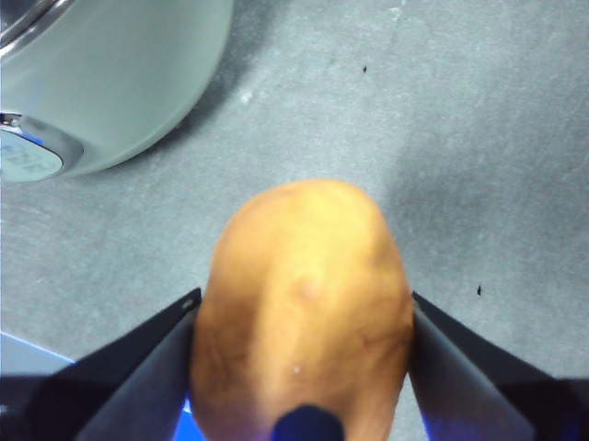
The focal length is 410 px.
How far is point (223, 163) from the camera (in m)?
0.30
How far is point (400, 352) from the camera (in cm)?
10.4
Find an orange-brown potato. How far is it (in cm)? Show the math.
Location: (305, 256)
Opposite edges: (301, 180), (301, 404)
Size in pixels = 404 - 180 = 224 px
Physical size ~ 5.5 cm
Depth = focal length * physical size / size in pixels = 410 * 5.5 / 224 = 10.1 cm
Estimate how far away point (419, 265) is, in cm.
26.5
